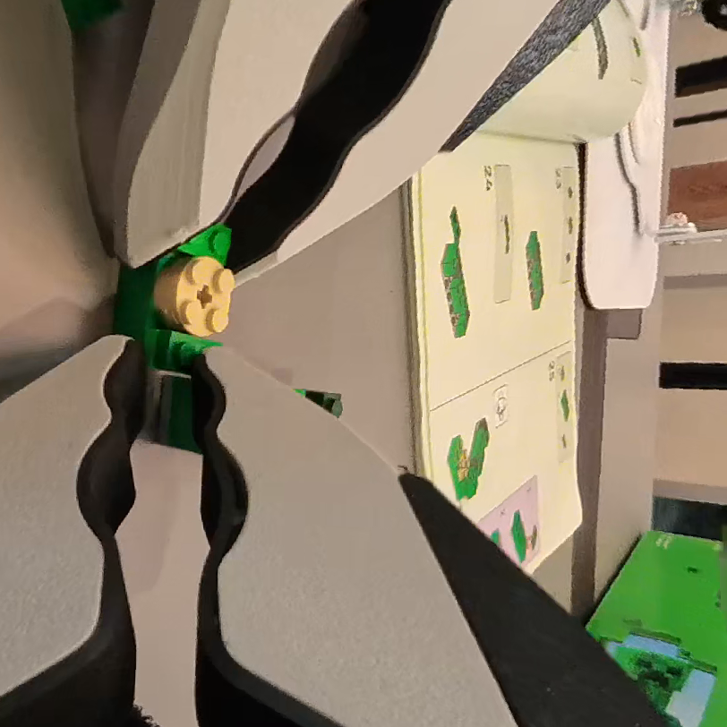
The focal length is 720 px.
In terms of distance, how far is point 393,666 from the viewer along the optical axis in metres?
0.072

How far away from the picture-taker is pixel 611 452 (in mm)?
498

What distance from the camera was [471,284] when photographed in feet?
0.986

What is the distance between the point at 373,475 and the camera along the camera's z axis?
98mm

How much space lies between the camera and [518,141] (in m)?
0.335

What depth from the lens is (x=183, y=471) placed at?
16.5cm

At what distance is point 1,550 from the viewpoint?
0.240ft

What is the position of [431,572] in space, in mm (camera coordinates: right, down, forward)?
(7, 24, 84)

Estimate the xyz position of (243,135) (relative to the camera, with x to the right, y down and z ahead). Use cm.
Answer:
(-2.1, -3.8, 12.3)

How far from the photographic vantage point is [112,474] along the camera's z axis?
0.093 metres

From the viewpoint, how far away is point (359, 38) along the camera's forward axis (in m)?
0.149
